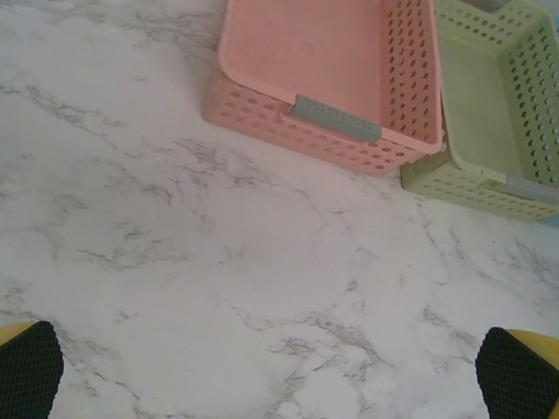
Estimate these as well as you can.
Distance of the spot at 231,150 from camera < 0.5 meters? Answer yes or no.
Yes

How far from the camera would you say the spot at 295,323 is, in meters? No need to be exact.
0.35 meters

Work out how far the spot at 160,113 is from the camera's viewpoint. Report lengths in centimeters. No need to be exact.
37 centimeters

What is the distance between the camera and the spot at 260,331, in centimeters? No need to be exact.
34 centimeters

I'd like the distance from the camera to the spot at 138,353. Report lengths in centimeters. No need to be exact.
30 centimeters

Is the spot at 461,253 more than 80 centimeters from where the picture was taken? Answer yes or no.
No

